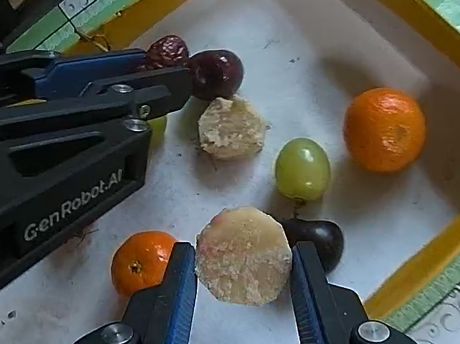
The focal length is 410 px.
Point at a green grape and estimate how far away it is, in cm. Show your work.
Pixel: (303, 171)
Endpoints: (302, 137), (302, 201)
Size in pixels = 201 - 137 = 64 px
Real size ≈ 2.7 cm
Distance from the camera = focal length × real size / size in pixels = 410 × 2.7 / 64 = 17.3 cm
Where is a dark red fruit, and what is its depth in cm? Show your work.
Pixel: (167, 51)
Endpoints: (145, 55), (187, 48)
Size in pixels = √((187 - 145)² + (55 - 48)²) = 43 px
Real size ≈ 1.9 cm
Distance from the camera = focal length × real size / size in pixels = 410 × 1.9 / 43 = 18.1 cm
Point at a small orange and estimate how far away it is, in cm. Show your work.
Pixel: (384, 128)
Endpoints: (384, 87), (384, 172)
Size in pixels = 172 - 87 = 85 px
Real size ≈ 3.5 cm
Distance from the camera = focal length × real size / size in pixels = 410 × 3.5 / 85 = 16.9 cm
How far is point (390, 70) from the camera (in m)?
0.192
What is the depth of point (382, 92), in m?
0.160
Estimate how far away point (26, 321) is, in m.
0.197
